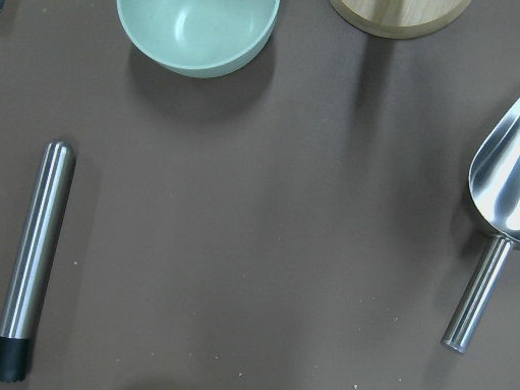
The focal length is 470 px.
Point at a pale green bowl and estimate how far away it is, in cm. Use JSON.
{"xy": [197, 38], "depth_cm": 43.0}
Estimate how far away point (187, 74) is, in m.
0.398
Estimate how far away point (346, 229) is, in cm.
40.9
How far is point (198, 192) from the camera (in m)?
0.418
